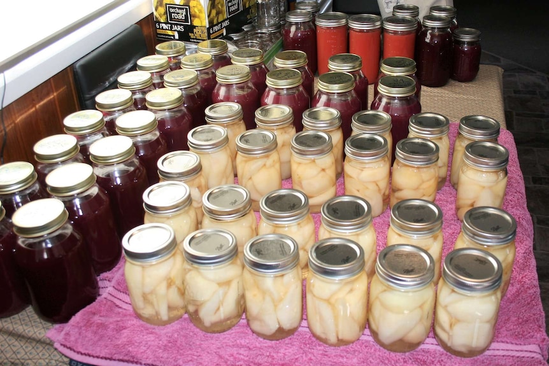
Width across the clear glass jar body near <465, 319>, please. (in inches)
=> 3.2
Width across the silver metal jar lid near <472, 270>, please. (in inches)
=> 2.9
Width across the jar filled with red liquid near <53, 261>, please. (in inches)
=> 3.6
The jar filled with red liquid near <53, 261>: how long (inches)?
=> 6.5
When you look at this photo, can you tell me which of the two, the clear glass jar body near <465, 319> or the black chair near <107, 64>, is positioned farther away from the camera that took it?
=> black chair
